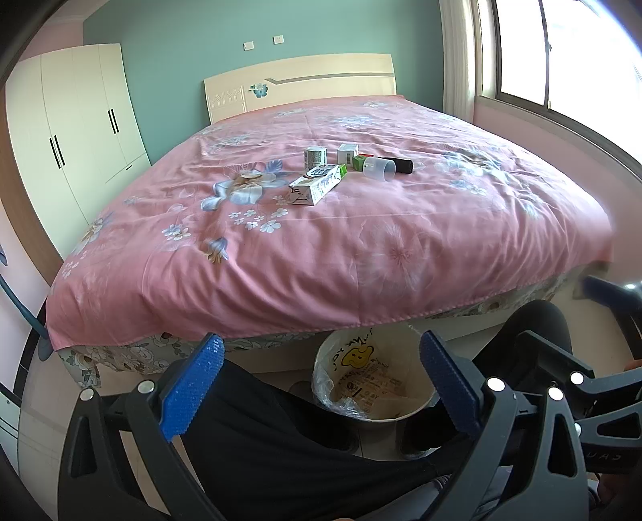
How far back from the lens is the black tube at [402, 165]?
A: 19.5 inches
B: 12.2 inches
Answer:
A
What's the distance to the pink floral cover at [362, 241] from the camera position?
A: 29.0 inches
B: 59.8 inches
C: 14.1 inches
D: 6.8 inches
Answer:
C
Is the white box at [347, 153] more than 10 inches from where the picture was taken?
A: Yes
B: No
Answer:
A
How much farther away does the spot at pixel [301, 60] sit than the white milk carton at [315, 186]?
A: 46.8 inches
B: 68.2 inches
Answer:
A
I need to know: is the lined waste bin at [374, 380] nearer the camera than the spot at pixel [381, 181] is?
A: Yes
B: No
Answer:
B
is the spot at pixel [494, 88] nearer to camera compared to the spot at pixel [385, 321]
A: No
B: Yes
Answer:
A
